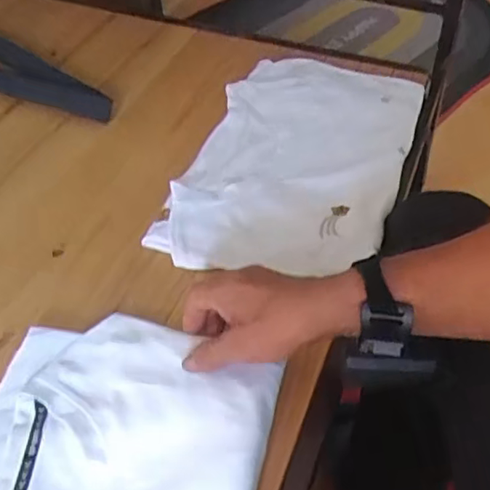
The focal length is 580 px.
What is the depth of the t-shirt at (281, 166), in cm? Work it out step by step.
Edges: (142, 245), (422, 87)
Physical size ≈ 36.6 cm
Apparent size = √((422 - 142)² + (245 - 87)²) = 322 px
Distance = focal length · physical size / apparent size = 580 · 36.6 / 322 = 65.9 cm
